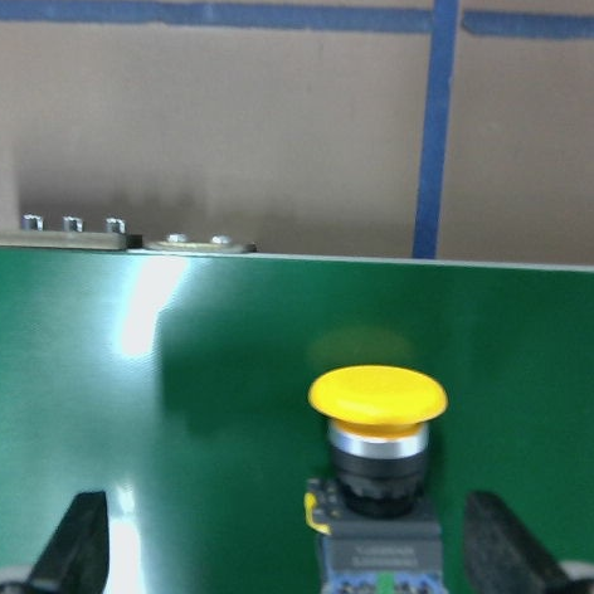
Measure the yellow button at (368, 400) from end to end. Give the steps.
Physical size ≈ 4.3 cm
Opposite edges: (310, 400), (446, 400)
Size in pixels = 446 - 310 = 136 px
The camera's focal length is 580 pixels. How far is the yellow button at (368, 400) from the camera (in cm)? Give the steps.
Distance from the camera = focal length · physical size / size in pixels = 580 · 4.3 / 136 = 18.3 cm
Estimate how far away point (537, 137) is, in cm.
24.6
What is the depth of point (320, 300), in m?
0.192
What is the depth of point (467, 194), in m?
0.250
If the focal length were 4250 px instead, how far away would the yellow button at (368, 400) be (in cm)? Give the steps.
Distance from the camera = focal length · physical size / size in pixels = 4250 · 4.3 / 136 = 134.4 cm
